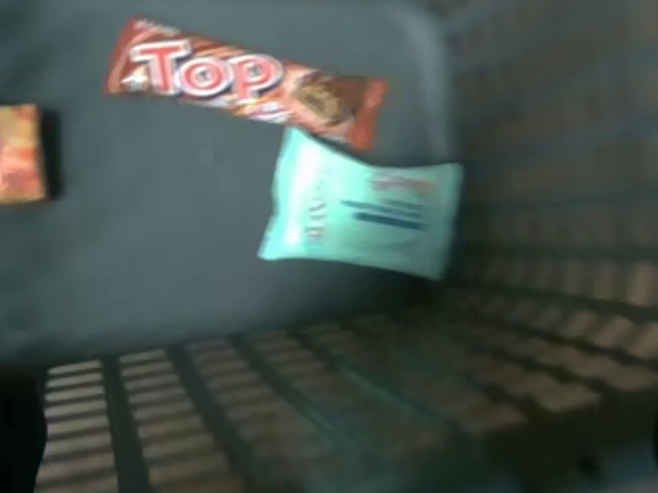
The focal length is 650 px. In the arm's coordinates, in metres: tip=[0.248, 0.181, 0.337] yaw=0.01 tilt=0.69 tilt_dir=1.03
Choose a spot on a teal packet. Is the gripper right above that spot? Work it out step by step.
Teal packet: at (364, 215)
Spot straight below the gripper: (130, 293)
Error right in the image ≈ 0.144 m
Error up in the image ≈ 0.050 m
Image right, in the arm's axes = (cos(yaw), sin(yaw)) = (cos(0.01), sin(0.01)) = (1.000, 0.010)
Image up, in the arm's axes = (-sin(yaw), cos(yaw)) = (-0.010, 1.000)
Move = error right * image right + error up * image up = 0.144 * (1.000, 0.010) + 0.050 * (-0.010, 1.000) = (0.143, 0.051) m
New position = tip + move = (0.248, 0.181) + (0.143, 0.051) = (0.391, 0.232) m
Distance to move = sqrt(0.143^2 + 0.051^2) = 0.152 m
Lined up (within 0.02 m)? 0.152 >= 0.02, so no
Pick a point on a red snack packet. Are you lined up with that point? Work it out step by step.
Red snack packet: at (169, 62)
Spot straight below the gripper: (130, 293)
Error right in the image ≈ 0.015 m
Error up in the image ≈ 0.140 m
Image right, in the arm's axes = (cos(yaw), sin(yaw)) = (cos(0.01), sin(0.01)) = (1.000, 0.010)
Image up, in the arm's axes = (-sin(yaw), cos(yaw)) = (-0.010, 1.000)
Move = error right * image right + error up * image up = 0.015 * (1.000, 0.010) + 0.140 * (-0.010, 1.000) = (0.014, 0.140) m
New position = tip + move = (0.248, 0.181) + (0.014, 0.140) = (0.262, 0.321) m
Distance to move = sqrt(0.014^2 + 0.140^2) = 0.141 m
Lined up (within 0.02 m)? 0.141 >= 0.02, so no
